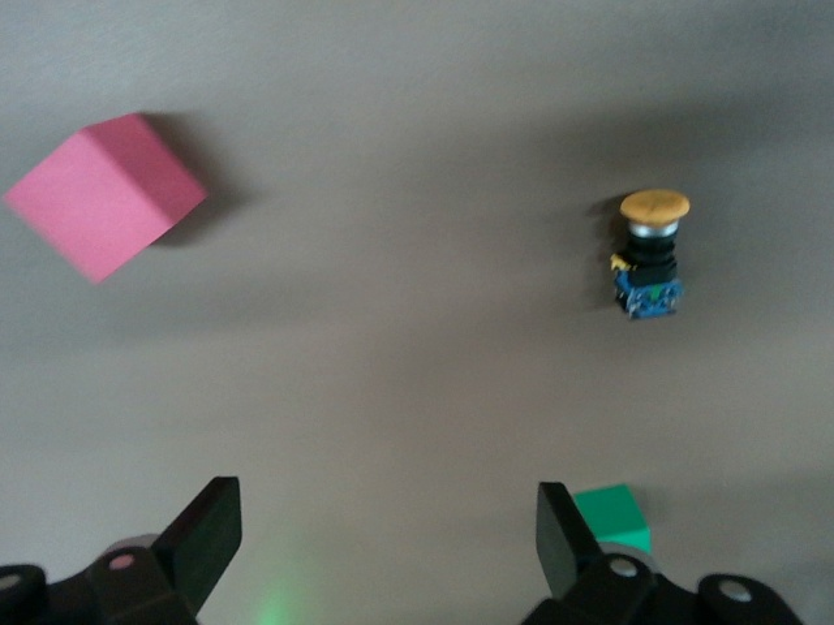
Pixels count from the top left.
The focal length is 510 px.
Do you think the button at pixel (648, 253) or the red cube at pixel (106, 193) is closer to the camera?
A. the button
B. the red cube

B.

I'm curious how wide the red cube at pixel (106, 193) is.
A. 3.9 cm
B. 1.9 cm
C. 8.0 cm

C.

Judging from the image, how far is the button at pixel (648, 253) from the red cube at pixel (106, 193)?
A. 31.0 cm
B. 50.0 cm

A.

